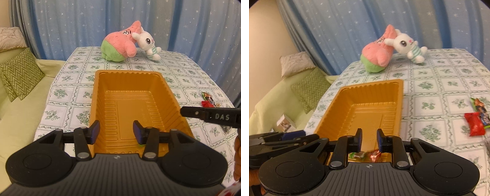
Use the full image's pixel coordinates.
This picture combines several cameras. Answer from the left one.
point-to-point distance point x=116, y=151–the orange tray at x=169, y=91 (centimetres) = 21.3
point x=61, y=51 or the orange tray at x=169, y=91 in front = orange tray at x=169, y=91
point x=116, y=151 camera range (centimetres) = 23.9
3D distance between point x=175, y=137 and point x=140, y=100 (centimetres) = 28.0
camera distance difference point x=194, y=120 vs point x=175, y=137 (centimetres) = 22.8
